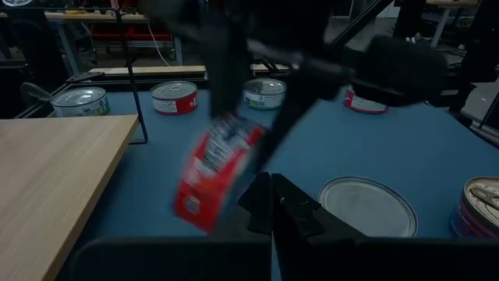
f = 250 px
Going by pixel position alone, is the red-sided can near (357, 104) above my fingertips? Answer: Yes.
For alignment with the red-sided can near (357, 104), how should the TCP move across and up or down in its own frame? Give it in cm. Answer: It's 18.5 cm right and 3.6 cm down in the gripper's frame.
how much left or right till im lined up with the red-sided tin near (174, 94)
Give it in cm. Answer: It comes to 14.8 cm left.
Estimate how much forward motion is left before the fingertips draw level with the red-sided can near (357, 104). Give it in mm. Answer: Approximately 365 mm.
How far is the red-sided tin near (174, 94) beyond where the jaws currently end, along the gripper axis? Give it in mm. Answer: Close to 353 mm.
